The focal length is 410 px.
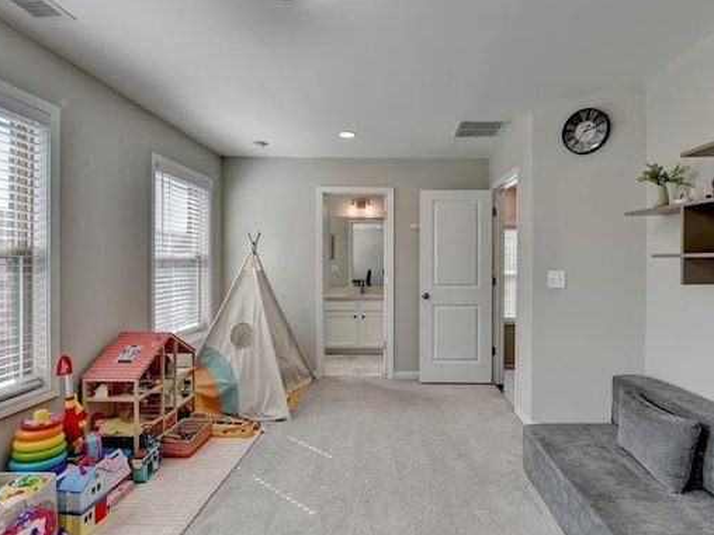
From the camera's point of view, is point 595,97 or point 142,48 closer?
point 142,48

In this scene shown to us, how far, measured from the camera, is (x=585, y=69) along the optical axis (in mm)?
2398

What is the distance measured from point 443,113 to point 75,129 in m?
2.47

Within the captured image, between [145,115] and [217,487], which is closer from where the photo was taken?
[217,487]

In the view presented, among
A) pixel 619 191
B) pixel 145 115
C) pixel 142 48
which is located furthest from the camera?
pixel 145 115

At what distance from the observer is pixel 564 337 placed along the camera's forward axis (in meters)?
2.90

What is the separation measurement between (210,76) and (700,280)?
3.02 meters

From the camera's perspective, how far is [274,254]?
15.5 feet

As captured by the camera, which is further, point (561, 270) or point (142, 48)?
point (561, 270)

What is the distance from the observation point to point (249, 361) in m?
3.61

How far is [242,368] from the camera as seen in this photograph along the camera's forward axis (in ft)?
11.8

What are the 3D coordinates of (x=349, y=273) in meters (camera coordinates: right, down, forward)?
(-0.10, 0.08, 6.30)

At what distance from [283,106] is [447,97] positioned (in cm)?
122

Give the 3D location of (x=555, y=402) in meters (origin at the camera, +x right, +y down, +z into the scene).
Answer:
(1.47, 0.99, 2.92)

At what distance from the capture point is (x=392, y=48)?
2217 mm

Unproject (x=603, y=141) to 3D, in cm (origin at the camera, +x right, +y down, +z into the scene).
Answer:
(175, -90, 277)

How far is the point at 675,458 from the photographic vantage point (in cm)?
169

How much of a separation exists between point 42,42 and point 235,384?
259 cm

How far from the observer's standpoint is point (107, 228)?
289cm

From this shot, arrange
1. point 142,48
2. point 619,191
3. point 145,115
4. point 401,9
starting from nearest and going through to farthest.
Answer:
point 401,9, point 142,48, point 619,191, point 145,115

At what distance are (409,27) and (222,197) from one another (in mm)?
3265

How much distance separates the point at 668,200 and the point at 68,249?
3522 mm

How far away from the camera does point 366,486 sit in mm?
2413
